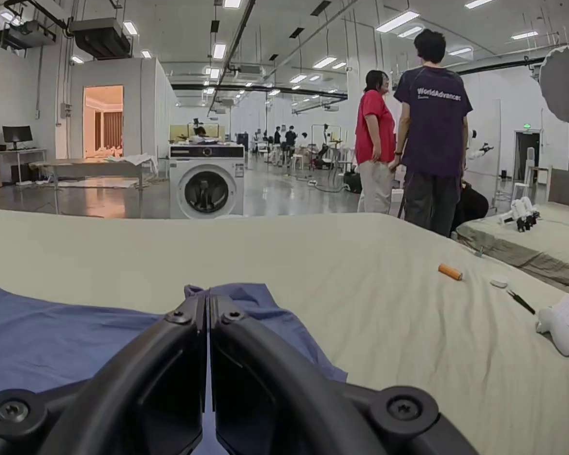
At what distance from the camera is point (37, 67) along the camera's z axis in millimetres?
3749

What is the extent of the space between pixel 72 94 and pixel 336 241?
24.400ft

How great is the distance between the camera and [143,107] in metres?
5.699

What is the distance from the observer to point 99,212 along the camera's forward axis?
2887 millimetres

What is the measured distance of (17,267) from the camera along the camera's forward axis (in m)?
0.445

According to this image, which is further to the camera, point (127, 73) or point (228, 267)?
point (127, 73)

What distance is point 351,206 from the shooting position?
4112 millimetres

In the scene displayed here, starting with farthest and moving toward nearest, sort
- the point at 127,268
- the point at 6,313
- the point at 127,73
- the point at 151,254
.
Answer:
the point at 127,73
the point at 151,254
the point at 127,268
the point at 6,313

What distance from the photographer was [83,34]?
3.574 m

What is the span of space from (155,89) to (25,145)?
3.539 meters

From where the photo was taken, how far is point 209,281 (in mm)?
588

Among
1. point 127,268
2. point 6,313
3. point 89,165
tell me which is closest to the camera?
point 6,313

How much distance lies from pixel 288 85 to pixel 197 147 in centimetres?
719.3

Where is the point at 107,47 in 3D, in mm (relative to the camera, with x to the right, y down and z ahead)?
(-3835, -4031, 4318)

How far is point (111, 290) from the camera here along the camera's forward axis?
0.479 m

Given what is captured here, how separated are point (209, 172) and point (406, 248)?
1.664 m

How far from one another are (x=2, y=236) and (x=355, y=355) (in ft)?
3.344

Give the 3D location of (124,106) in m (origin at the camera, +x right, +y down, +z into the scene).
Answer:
(-3.907, -2.977, 5.501)

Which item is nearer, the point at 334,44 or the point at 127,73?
the point at 127,73

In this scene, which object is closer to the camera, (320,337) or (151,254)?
(320,337)

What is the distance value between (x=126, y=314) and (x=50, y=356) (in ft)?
0.506

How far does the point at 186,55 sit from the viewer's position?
7377mm

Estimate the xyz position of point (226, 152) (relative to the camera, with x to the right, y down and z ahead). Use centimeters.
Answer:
(-44.1, -57.6, 202.6)
